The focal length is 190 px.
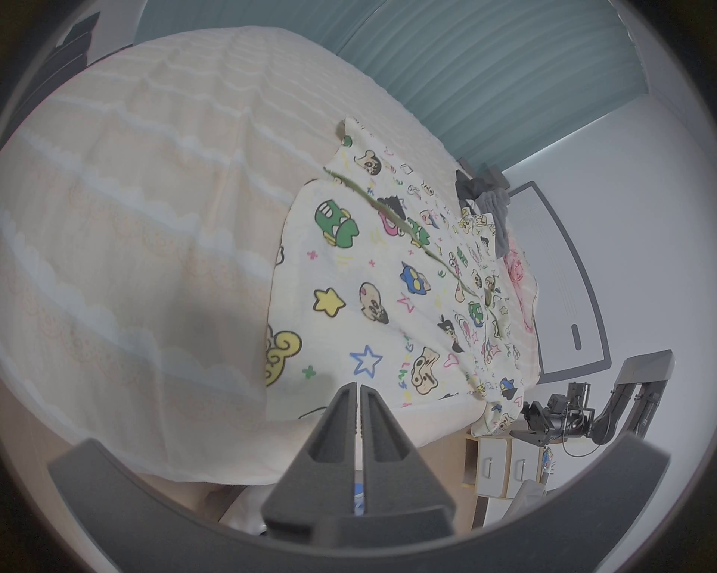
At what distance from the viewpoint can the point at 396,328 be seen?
0.557 feet

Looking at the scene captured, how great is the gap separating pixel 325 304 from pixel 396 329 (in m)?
0.071

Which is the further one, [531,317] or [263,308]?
[531,317]

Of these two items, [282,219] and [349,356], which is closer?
[349,356]

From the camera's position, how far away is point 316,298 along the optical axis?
0.128 meters

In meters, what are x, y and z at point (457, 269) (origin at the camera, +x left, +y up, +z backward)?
(-0.175, 0.032, -0.317)

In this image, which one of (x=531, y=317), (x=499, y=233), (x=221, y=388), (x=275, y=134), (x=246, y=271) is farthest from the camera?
(x=531, y=317)

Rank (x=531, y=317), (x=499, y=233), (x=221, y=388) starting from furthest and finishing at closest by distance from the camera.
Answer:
(x=531, y=317) → (x=499, y=233) → (x=221, y=388)

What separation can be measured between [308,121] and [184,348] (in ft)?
1.010

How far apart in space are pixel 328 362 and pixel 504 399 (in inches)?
15.72

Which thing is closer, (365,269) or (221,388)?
(221,388)

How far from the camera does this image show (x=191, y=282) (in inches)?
3.63

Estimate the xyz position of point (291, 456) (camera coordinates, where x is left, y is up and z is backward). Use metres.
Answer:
(0.044, -0.111, -0.098)

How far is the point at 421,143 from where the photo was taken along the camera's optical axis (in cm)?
62.2

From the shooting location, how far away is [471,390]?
238 millimetres

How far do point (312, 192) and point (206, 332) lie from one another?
14.4 cm

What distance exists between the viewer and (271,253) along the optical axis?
0.433 ft

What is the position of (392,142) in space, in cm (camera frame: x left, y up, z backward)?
(-8.5, 35.4, -40.2)

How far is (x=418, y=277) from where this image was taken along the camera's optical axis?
0.770ft

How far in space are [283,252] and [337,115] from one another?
12.91 inches

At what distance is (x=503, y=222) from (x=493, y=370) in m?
0.549

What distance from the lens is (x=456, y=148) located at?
1350 millimetres

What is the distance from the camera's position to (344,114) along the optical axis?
303 millimetres
